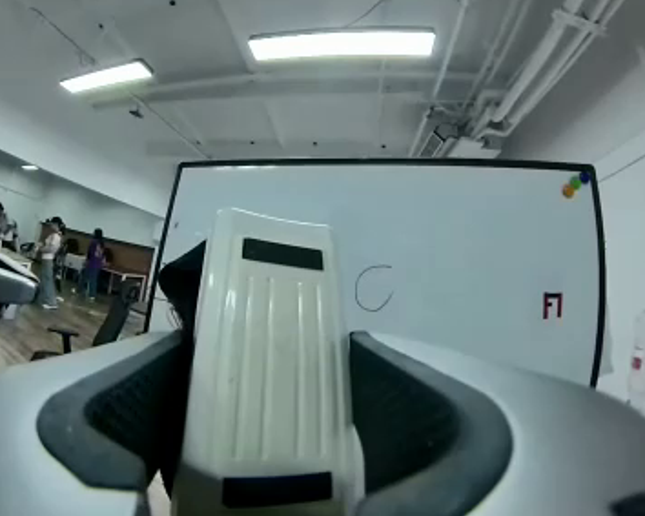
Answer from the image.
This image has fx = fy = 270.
Locate the white eraser with one point. Write "NOT_FOUND" for anything that's not in the picture.
x=263, y=363
